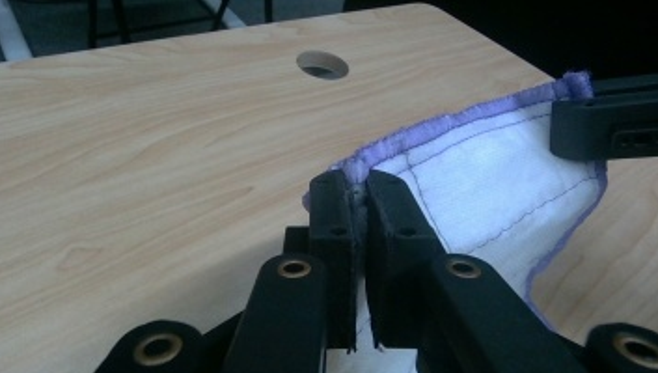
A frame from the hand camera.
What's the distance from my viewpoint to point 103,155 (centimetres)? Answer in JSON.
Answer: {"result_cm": 25}
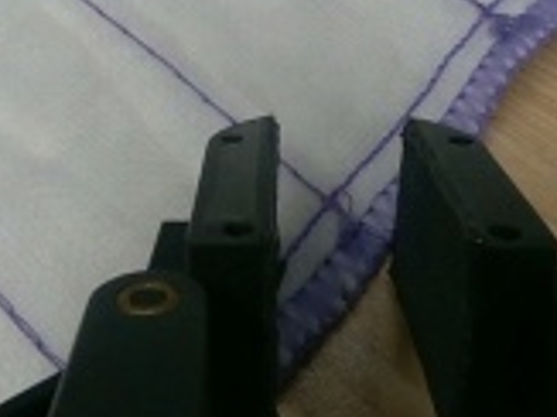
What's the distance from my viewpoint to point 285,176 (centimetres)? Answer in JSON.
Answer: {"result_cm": 12}
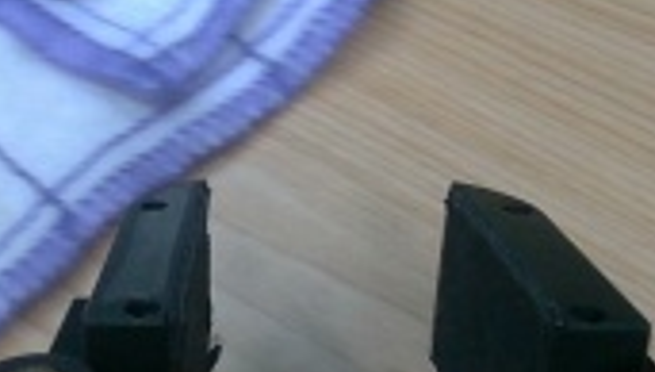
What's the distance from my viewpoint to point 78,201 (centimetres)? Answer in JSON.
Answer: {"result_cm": 13}
